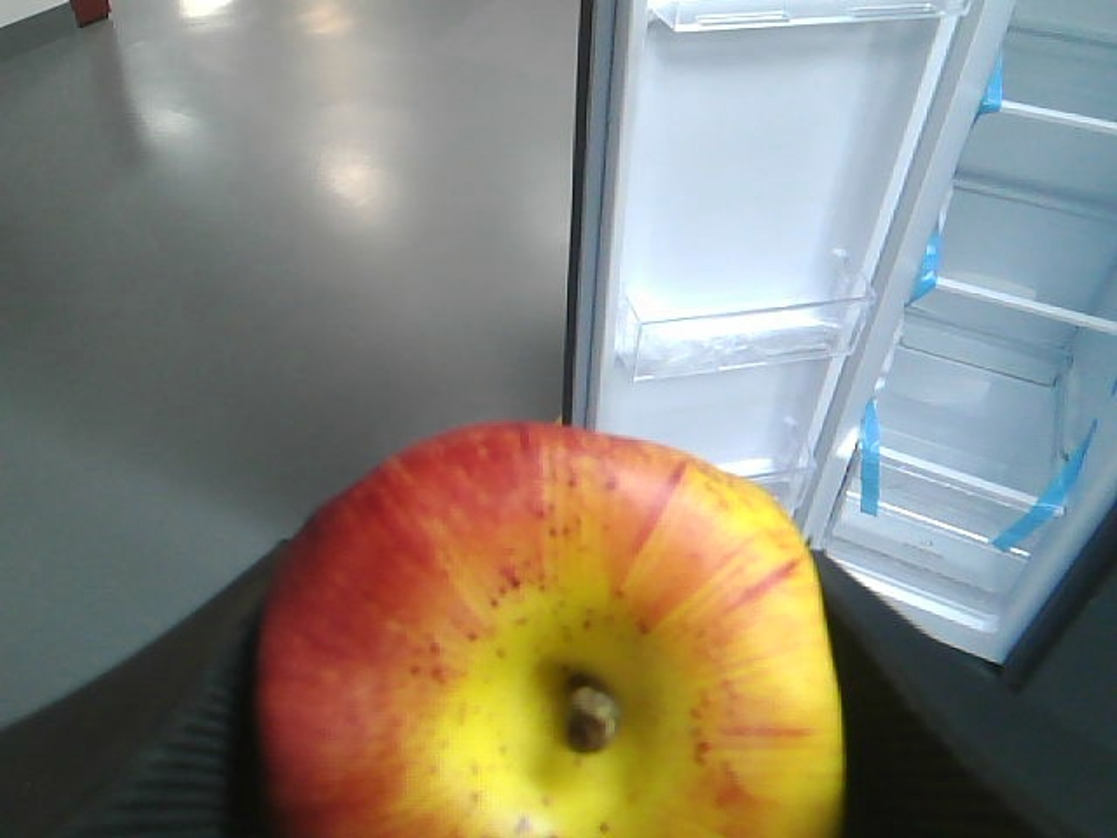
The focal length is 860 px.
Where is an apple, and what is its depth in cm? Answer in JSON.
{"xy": [545, 629], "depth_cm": 9.0}
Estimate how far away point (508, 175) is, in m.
2.678
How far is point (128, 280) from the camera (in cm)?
222.8
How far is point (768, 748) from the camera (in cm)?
8.4
